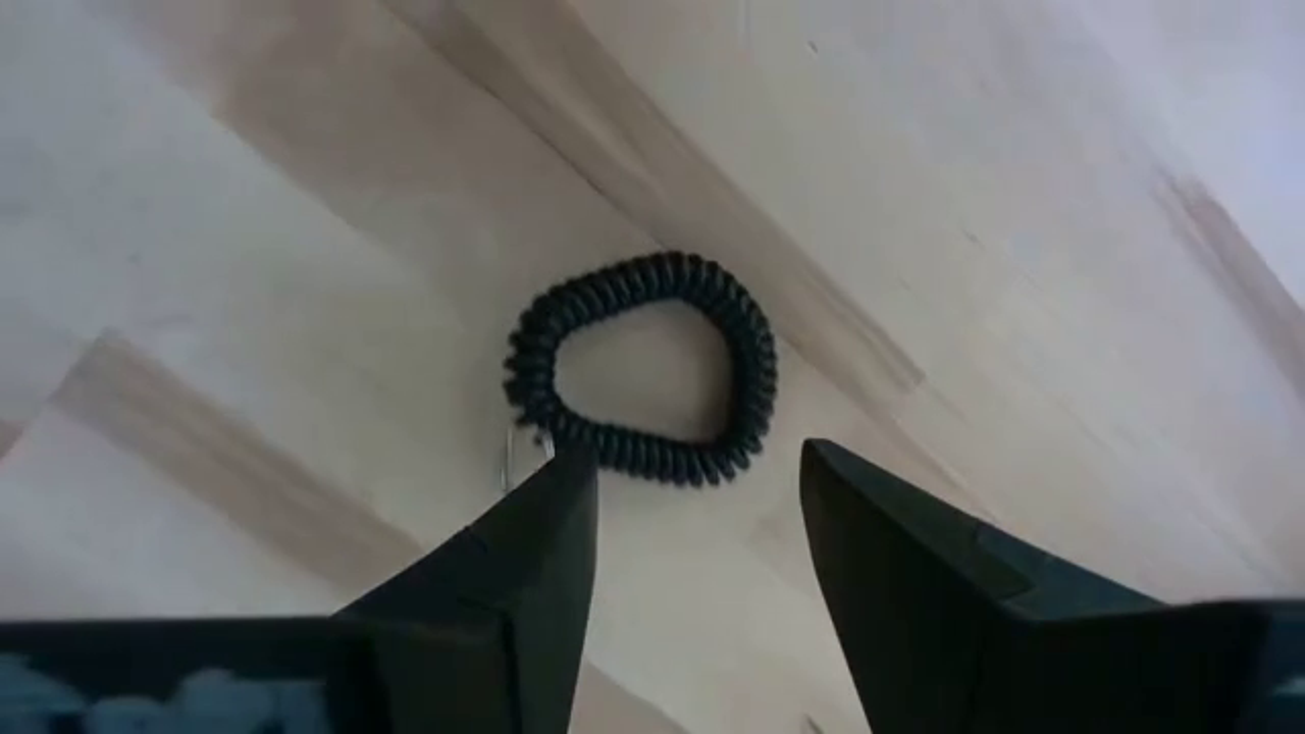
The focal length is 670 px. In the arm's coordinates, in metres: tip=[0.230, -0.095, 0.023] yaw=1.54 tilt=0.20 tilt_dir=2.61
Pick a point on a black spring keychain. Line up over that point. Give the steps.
Black spring keychain: pixel (643, 388)
Where the gripper would land: (677, 408)
Error right in the picture ≈ -0.008 m
Error up in the picture ≈ 0.006 m
Picture right, in the arm's axes = (cos(yaw), sin(yaw)) = (cos(1.54), sin(1.54)) = (0.031, 1.000)
Picture up, in the arm's axes = (-sin(yaw), cos(yaw)) = (-1.000, 0.031)
Move = error right × picture right + error up × picture up = -0.008 × (0.031, 1.000) + 0.006 × (-1.000, 0.031) = (-0.006, -0.008) m
Goal = tip + move = (0.230, -0.095) + (-0.006, -0.008) = (0.224, -0.103) m
Length of the move = √((-0.006)² + (-0.008)²) = 0.010 m
Lined up before the move (within 0.02 m)? 0.010 < 0.02, so yes
